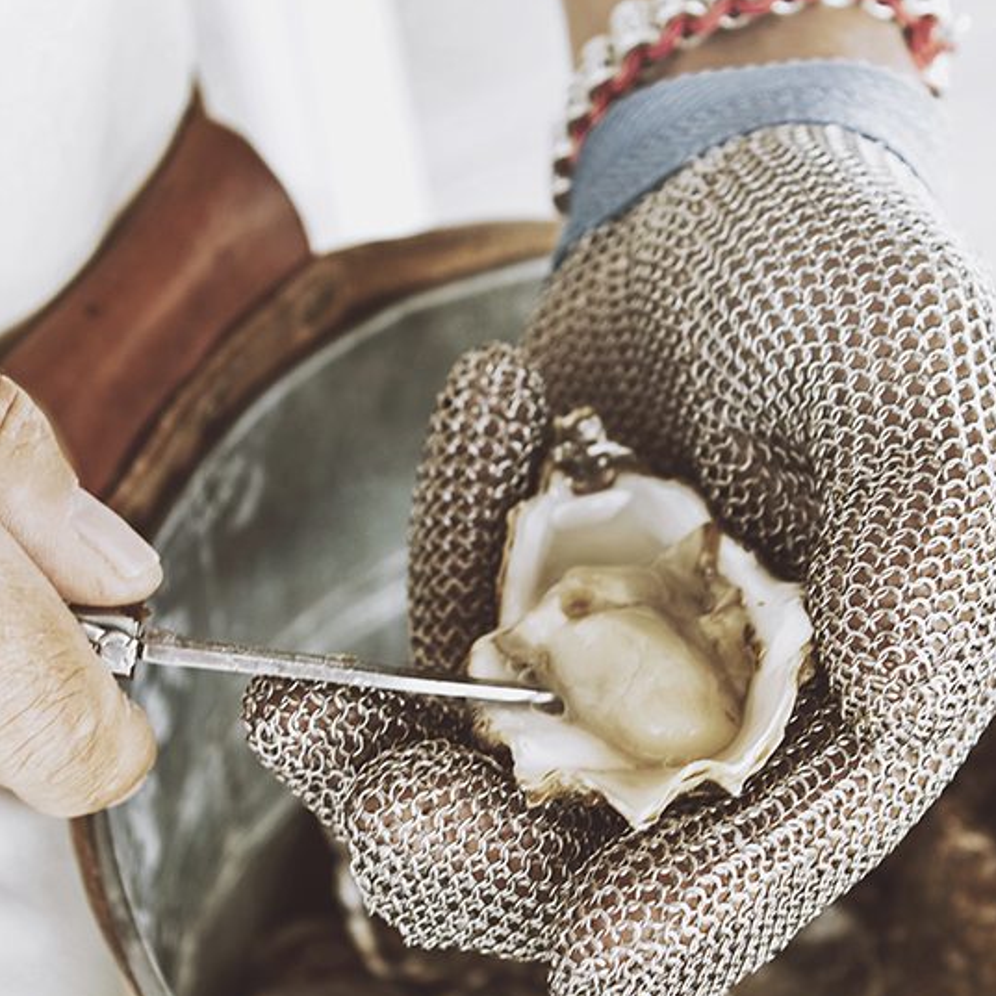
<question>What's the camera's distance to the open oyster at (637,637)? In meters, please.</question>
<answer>0.610 m.</answer>
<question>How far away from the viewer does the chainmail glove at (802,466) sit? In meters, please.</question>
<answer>0.635 m.</answer>
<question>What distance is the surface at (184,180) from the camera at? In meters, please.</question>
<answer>0.739 m.</answer>
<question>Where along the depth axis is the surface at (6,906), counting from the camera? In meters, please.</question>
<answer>0.722 m.</answer>
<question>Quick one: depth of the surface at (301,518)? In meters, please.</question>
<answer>0.777 m.</answer>
